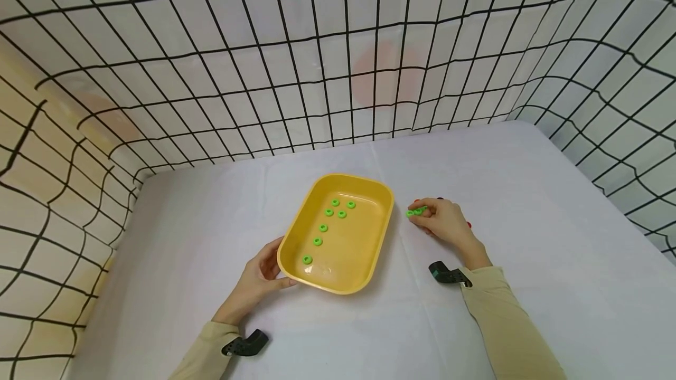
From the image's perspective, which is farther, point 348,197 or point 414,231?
point 348,197

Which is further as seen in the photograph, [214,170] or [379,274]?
[214,170]

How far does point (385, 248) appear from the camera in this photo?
485 mm

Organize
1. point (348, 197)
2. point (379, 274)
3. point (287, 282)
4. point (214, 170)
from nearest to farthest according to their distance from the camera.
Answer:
point (287, 282), point (379, 274), point (348, 197), point (214, 170)

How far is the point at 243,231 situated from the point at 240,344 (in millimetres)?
242

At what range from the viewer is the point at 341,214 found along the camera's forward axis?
20.70 inches

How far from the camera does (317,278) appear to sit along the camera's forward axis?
0.453 metres

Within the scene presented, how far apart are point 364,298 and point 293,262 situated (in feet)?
0.468

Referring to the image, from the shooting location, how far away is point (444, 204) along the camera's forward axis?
45.5 centimetres

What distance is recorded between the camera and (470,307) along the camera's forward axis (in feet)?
1.263

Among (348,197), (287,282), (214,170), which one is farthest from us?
(214,170)

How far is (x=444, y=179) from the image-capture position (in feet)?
1.833

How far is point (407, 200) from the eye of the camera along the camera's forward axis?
0.538 meters

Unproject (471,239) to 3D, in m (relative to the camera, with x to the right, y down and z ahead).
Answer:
(0.226, 0.087, 0.416)

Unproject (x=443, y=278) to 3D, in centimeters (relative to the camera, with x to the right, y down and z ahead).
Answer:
(18.3, 16.1, 42.2)

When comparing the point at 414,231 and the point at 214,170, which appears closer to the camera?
the point at 414,231

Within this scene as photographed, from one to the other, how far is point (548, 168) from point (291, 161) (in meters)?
0.589

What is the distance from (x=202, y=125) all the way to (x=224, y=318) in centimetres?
42.5

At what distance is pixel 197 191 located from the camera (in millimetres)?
607

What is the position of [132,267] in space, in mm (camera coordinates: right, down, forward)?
(-405, 172, 516)

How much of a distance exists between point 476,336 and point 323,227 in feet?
1.026

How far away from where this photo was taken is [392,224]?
512 mm

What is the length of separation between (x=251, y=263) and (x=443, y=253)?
0.335 m
